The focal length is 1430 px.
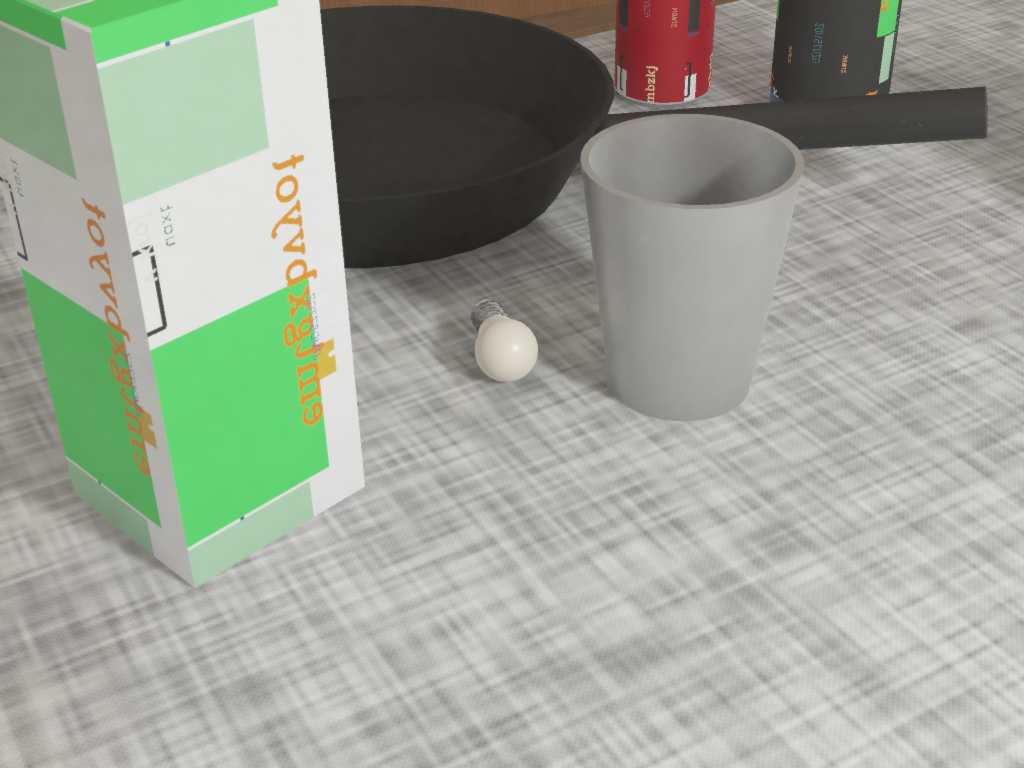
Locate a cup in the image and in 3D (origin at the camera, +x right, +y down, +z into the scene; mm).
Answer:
(686, 258), at (59, -43, 487)

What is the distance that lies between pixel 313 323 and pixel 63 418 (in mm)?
97

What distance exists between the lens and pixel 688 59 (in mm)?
761

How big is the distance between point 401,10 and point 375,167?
4.83 inches

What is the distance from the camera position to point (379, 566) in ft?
1.546

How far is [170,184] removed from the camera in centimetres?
39.5

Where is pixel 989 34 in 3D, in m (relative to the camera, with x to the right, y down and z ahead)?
(0.287, -0.210, 0.863)

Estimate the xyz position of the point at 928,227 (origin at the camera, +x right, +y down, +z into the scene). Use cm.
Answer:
(19.2, -7.2, 66.0)

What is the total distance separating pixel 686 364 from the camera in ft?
1.699

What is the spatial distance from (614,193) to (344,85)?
345 millimetres

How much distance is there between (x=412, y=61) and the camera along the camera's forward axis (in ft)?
2.590

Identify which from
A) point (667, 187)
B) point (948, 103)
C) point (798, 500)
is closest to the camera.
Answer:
point (798, 500)

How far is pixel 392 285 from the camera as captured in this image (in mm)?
624

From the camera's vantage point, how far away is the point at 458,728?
16.23 inches

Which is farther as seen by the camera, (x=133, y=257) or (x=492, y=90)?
(x=492, y=90)

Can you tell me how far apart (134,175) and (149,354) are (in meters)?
0.055

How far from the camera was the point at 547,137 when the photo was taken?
738 millimetres

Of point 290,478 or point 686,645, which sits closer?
point 686,645
